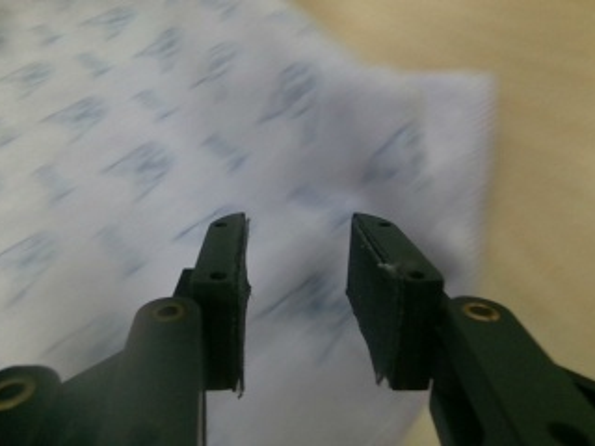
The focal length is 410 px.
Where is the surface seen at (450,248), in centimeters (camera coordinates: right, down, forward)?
(5.9, 1.0, 16.2)

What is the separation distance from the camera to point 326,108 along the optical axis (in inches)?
7.75

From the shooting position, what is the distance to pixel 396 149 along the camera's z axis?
18.0 cm

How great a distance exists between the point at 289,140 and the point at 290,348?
0.097m

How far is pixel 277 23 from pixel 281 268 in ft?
0.503

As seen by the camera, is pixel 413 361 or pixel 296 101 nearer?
pixel 413 361

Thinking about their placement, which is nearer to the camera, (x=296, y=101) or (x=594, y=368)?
(x=594, y=368)

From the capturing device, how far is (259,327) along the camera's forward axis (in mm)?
148

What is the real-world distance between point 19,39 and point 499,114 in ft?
0.959

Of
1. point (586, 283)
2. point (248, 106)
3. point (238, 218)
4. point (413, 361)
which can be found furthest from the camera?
point (248, 106)

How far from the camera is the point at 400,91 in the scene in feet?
0.641

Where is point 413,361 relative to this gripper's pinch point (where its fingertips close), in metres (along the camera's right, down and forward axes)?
(0.022, 0.019, -0.036)

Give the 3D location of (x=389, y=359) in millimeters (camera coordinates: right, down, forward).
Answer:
(17, 26, 78)

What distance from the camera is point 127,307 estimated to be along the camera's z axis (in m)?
0.159

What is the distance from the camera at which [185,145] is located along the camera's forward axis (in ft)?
0.651

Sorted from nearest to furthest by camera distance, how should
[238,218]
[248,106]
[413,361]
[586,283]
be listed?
[413,361] → [238,218] → [586,283] → [248,106]

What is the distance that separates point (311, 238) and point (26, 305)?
0.404 feet

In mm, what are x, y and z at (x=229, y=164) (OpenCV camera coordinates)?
(-32, -28, 189)

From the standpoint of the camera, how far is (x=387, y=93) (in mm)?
195

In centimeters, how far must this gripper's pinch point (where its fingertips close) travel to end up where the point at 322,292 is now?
4.7

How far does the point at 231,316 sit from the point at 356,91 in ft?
0.503

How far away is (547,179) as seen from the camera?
0.174 metres

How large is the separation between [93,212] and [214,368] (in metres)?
0.138

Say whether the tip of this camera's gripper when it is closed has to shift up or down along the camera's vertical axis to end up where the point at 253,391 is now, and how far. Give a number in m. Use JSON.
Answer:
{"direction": "down", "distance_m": 0.051}

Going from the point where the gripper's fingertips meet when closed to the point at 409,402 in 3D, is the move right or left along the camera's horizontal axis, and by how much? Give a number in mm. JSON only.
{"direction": "right", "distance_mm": 37}

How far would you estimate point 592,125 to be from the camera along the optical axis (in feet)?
0.612

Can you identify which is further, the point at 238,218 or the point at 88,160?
the point at 88,160
